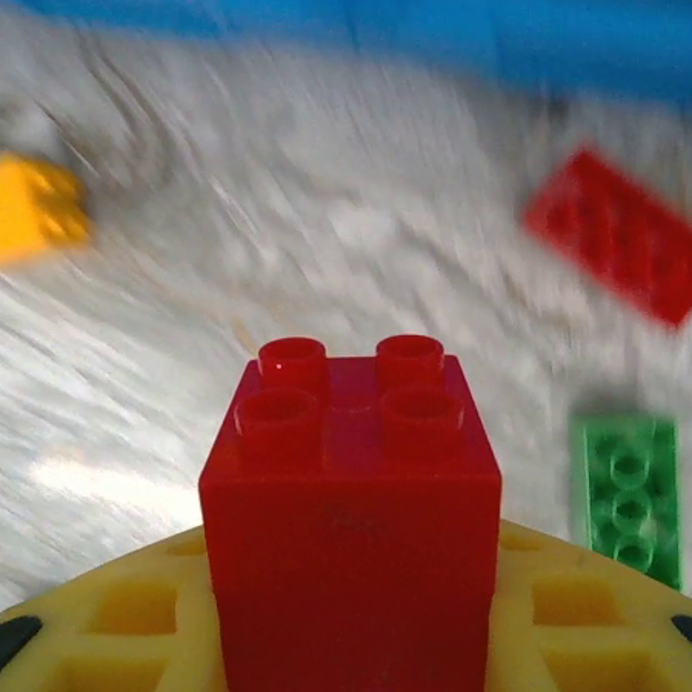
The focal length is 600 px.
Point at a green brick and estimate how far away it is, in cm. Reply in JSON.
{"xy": [625, 454], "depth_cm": 20.8}
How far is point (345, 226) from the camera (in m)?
0.227
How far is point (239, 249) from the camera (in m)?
0.231
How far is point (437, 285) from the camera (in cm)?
22.6
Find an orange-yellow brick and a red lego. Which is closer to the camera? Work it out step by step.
Orange-yellow brick: pixel (5, 208), depth ≈ 20.4 cm
Red lego: pixel (351, 477), depth ≈ 6.0 cm
Compare the depths: 6.0 < 20.4
Closer: red lego
